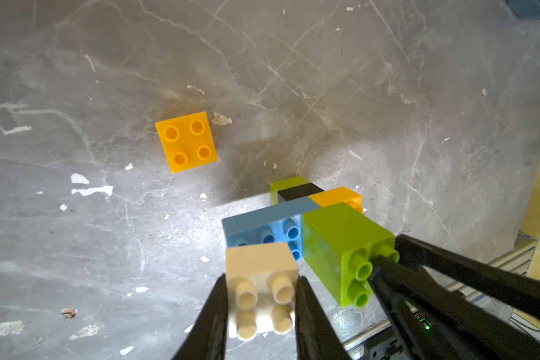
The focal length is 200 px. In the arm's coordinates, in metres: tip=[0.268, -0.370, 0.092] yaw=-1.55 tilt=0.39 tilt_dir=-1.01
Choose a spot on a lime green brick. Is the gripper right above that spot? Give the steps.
Lime green brick: at (345, 239)
Where the gripper would land: (257, 289)
Gap right in the picture: about 0.043 m
Gap up in the picture: about 0.020 m
Picture right, in the arm's axes = (cos(yaw), sin(yaw)) = (cos(-1.55), sin(-1.55)) = (0.021, -1.000)
Picture up, in the arm's axes = (-sin(yaw), cos(yaw)) = (1.000, 0.021)
Move = gap right * picture right + gap up * picture up = 0.043 * (0.021, -1.000) + 0.020 * (1.000, 0.021) = (0.021, -0.043) m
Target = tip + move = (0.268, -0.370) + (0.021, -0.043) = (0.289, -0.413) m
Length of the move = sqrt(0.021^2 + (-0.043)^2) = 0.048 m
Lined up (within 0.02 m)? 0.048 >= 0.02, so no
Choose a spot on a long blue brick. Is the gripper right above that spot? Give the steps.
Long blue brick: at (271, 224)
Where the gripper would land: (257, 289)
Gap right in the picture: about 0.018 m
Gap up in the picture: about 0.015 m
Picture right, in the arm's axes = (cos(yaw), sin(yaw)) = (cos(-1.55), sin(-1.55)) = (0.021, -1.000)
Picture up, in the arm's axes = (-sin(yaw), cos(yaw)) = (1.000, 0.021)
Move = gap right * picture right + gap up * picture up = 0.018 * (0.021, -1.000) + 0.015 * (1.000, 0.021) = (0.015, -0.018) m
Target = tip + move = (0.268, -0.370) + (0.015, -0.018) = (0.283, -0.388) m
Length of the move = sqrt(0.015^2 + (-0.018)^2) = 0.023 m
Lined up (within 0.02 m)? 0.023 >= 0.02, so no
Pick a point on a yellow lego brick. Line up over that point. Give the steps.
Yellow lego brick: at (185, 134)
Where the gripper would land: (257, 289)
Gap right in the picture: about -0.026 m
Gap up in the picture: about 0.064 m
Picture right, in the arm's axes = (cos(yaw), sin(yaw)) = (cos(-1.55), sin(-1.55)) = (0.021, -1.000)
Picture up, in the arm's axes = (-sin(yaw), cos(yaw)) = (1.000, 0.021)
Move = gap right * picture right + gap up * picture up = -0.026 * (0.021, -1.000) + 0.064 * (1.000, 0.021) = (0.063, 0.027) m
Target = tip + move = (0.268, -0.370) + (0.063, 0.027) = (0.331, -0.343) m
Length of the move = sqrt(0.063^2 + 0.027^2) = 0.069 m
Lined up before moving (within 0.02 m)? 0.069 >= 0.02, so no
